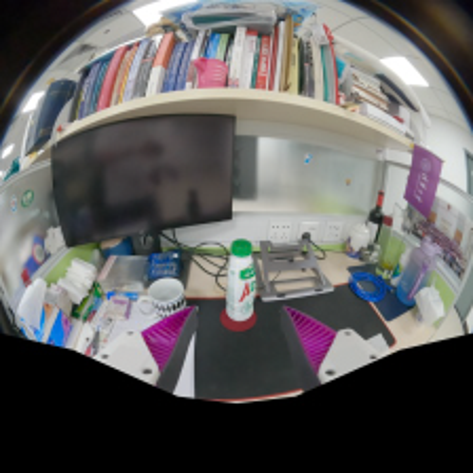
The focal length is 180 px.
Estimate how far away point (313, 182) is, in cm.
60.5
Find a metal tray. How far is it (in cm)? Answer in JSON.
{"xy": [290, 271], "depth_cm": 58.5}
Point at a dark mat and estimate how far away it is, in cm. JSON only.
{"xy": [237, 355], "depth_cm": 32.3}
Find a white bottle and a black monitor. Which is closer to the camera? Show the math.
White bottle: pixel (241, 286), depth ~ 35.9 cm
Black monitor: pixel (144, 176), depth ~ 41.4 cm
Depths: 35.9 < 41.4
Answer: white bottle
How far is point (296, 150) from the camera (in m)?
0.551
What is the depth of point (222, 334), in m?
0.373
